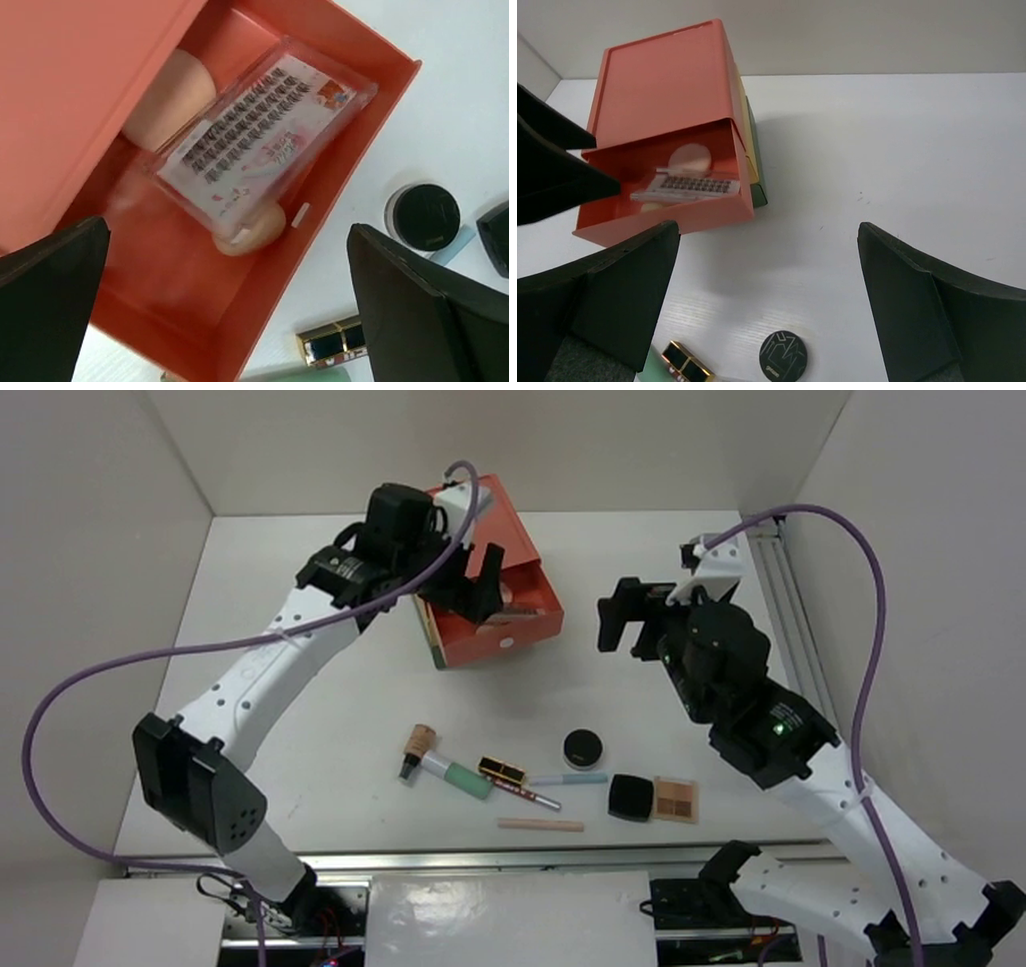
How far into the scene is the spot at pixel <149, 356>, counting from the camera? Give it in cm.
=> 19.2
Straight-line distance, the lipstick at pixel <334, 340> to the spot at pixel <405, 24>? Give it in cm.
=> 31.0
What's nearer the camera in this picture, the spot at pixel <62, 92> or the lipstick at pixel <334, 340>?
=> spot at pixel <62, 92>
Is the spot at pixel <452, 59> or is the spot at pixel <82, 54> the farther one from the camera?
=> spot at pixel <452, 59>
Measure the straight-line distance from the spot at pixel <141, 214> to the spot at pixel <449, 24>. Give it in cm.
=> 37.6
What's the spatial distance between the spot at pixel <149, 356> and the spot at pixel <452, 59>? Give it in cm.
=> 40.7
Can you tell if the spot at pixel <449, 24> is more than 30 cm away from the camera? Write 1 for yes and 0 for no.
=> 1
What's the depth to the spot at pixel <141, 214>? Give it in cm.
=> 24.5
